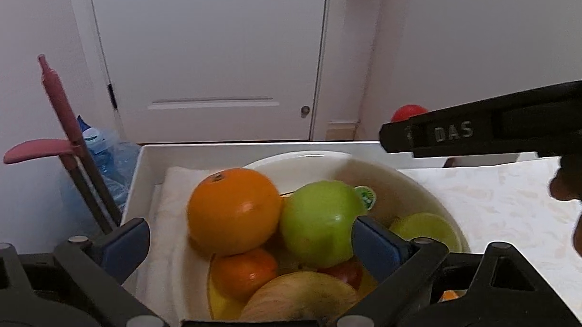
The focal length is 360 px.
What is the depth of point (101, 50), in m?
1.15
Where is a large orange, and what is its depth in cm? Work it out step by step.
Pixel: (232, 210)
Edges: (187, 216), (281, 206)
Span in the image = √((281 − 187)² + (216 − 206)²) = 95 px
True span ≈ 5.5 cm
Depth = focal length × true span / span in the image = 360 × 5.5 / 95 = 20.8 cm
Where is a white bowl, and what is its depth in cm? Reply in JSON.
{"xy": [402, 197], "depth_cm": 25.7}
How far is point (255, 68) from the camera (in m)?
1.23
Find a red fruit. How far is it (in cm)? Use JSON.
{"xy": [349, 270], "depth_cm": 19.8}
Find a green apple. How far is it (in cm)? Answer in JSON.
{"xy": [317, 218], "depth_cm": 18.9}
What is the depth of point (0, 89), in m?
0.67
